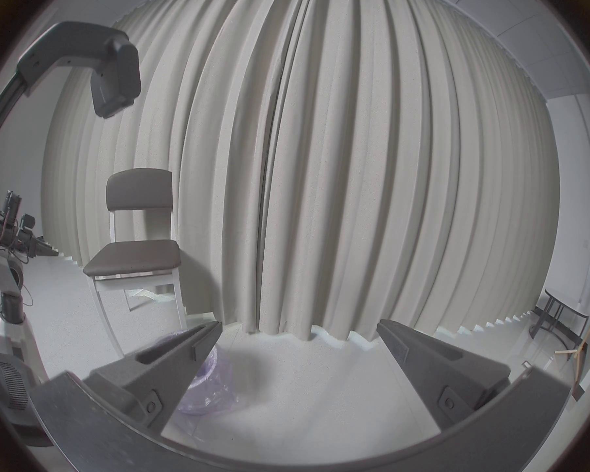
### For this image, determine the depth of the spot at pixel (416, 259).
69.4 centimeters

### Of the spot at pixel (213, 286) and the spot at pixel (363, 230), which is a longer way from the camera?
the spot at pixel (213, 286)

### If I'm looking through this camera, how far away is the spot at pixel (290, 203)?
65.3 centimeters

### How far from the camera would you say the spot at pixel (232, 230) is?
71.9 centimeters

